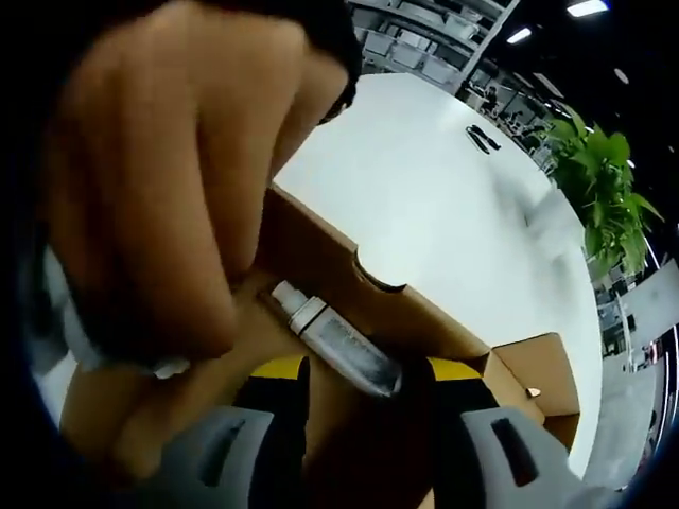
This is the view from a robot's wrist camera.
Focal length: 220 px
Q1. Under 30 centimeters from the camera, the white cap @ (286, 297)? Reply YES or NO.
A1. YES

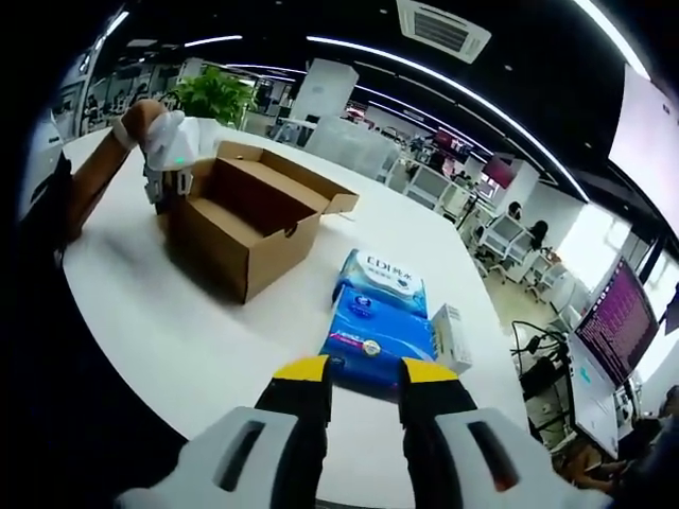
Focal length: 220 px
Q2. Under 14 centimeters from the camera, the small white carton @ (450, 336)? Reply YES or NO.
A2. NO

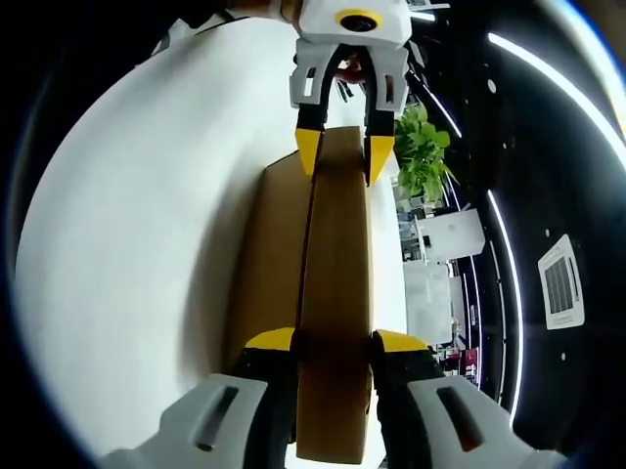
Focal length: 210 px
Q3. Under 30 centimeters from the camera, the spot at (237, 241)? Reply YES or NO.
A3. YES

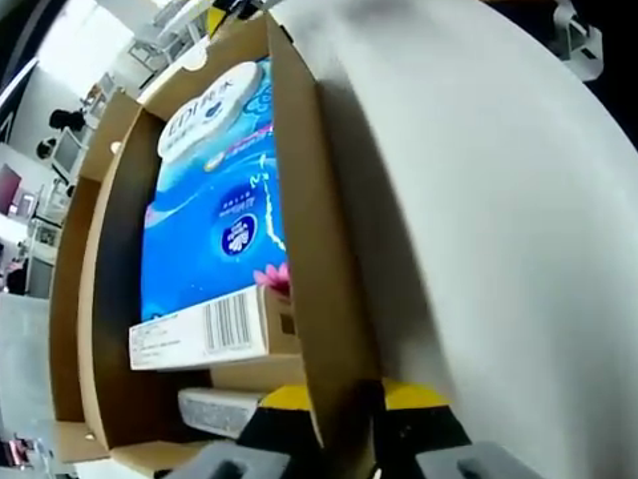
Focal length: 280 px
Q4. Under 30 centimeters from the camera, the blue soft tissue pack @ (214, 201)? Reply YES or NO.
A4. YES

